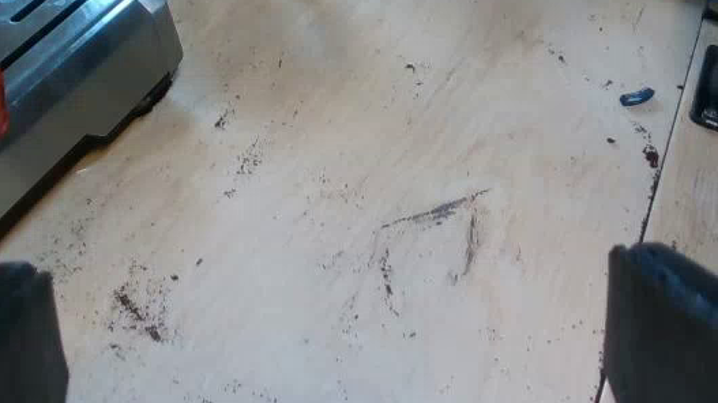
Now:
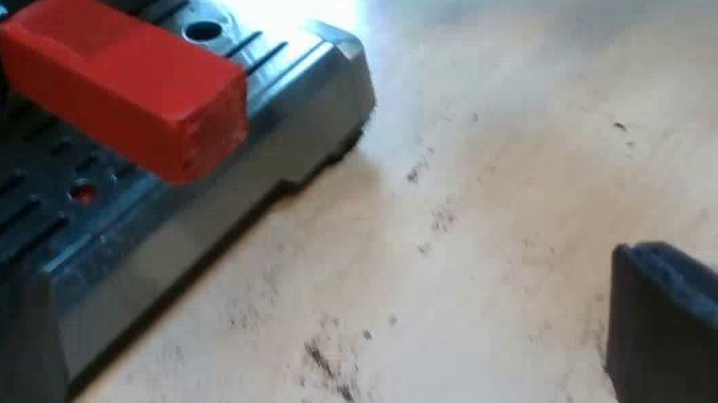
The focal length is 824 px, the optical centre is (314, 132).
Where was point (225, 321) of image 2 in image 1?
hidden
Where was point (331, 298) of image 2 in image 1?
[141, 246]
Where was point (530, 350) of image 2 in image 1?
[323, 278]
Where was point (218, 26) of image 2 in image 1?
out of view
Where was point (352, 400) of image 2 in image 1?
[159, 338]
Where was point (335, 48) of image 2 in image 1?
[137, 2]
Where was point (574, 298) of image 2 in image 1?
[363, 228]
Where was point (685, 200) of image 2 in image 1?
[462, 133]
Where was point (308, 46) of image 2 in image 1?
[109, 1]
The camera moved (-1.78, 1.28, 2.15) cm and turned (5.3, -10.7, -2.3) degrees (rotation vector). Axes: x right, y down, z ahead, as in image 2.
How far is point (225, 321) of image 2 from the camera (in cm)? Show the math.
In image 1: hidden, so can't triangulate
Depth by eye ≈ 34.0 cm
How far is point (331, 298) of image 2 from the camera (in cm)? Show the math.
In image 1: (141, 246)
Lens distortion: small
Without the rotation = (141, 246) rotated by (-5.3, 10.7, 2.3) degrees = (290, 318)
Disparity in x = 290 − 331 = -41 px
Pixels from centre = 290 − 314 = -24 px
Depth = (focal length × move right − pixels from centre × move ahead) ÷ disparity = (824 × (-1.78) − (-24) × 2.15) ÷ (-41) = (-1466.72 − (-51.6)) ÷ (-41) = -1415.12 ÷ (-41) = 34.5 cm
